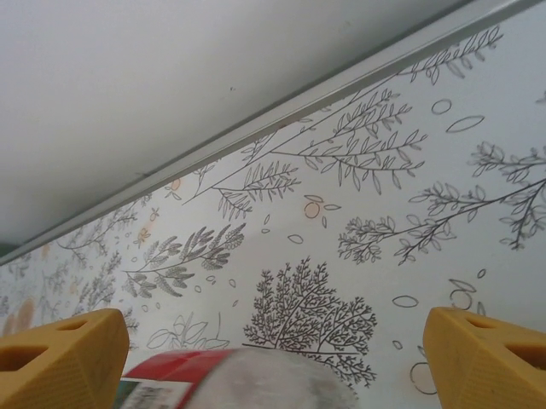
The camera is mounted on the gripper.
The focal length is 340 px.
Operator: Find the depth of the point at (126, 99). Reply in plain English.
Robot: In camera coordinates, the point at (126, 99) has a depth of 8.7 inches.
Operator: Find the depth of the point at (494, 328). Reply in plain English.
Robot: In camera coordinates, the point at (494, 328) has a depth of 3.1 inches.
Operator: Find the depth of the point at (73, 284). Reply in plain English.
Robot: In camera coordinates, the point at (73, 284) has a depth of 10.6 inches.
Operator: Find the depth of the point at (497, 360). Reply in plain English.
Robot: In camera coordinates, the point at (497, 360) has a depth of 2.6 inches.
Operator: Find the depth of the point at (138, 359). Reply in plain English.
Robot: In camera coordinates, the point at (138, 359) has a depth of 7.5 inches.
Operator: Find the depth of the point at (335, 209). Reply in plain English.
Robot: In camera coordinates, the point at (335, 209) has a depth of 5.4 inches.
